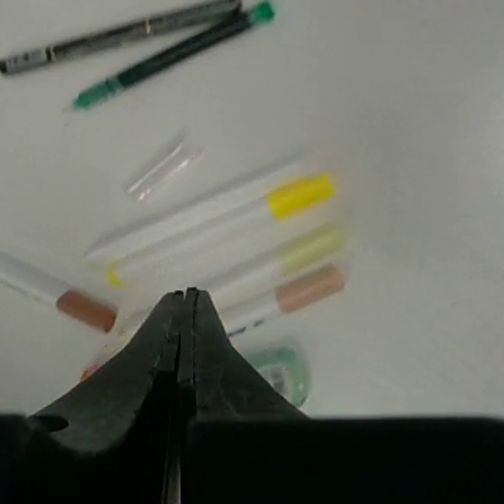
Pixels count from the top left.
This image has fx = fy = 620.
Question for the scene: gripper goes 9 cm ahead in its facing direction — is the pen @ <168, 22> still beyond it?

yes

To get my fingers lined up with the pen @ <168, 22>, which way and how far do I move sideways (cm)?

Probably 1.4 cm left.

